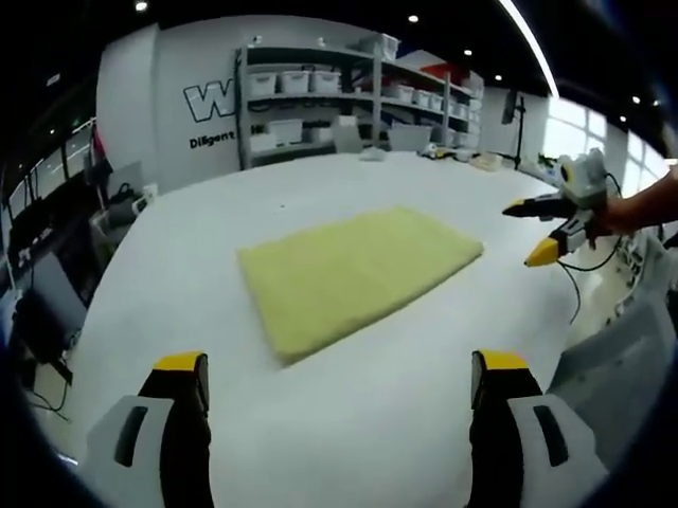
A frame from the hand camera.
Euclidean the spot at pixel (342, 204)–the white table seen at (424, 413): 45 cm
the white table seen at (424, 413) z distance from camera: 15 cm
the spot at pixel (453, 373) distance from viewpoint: 18 cm
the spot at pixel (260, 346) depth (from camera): 21 cm
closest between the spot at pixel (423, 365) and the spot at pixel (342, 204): the spot at pixel (423, 365)
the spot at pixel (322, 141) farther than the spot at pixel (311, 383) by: 201 cm
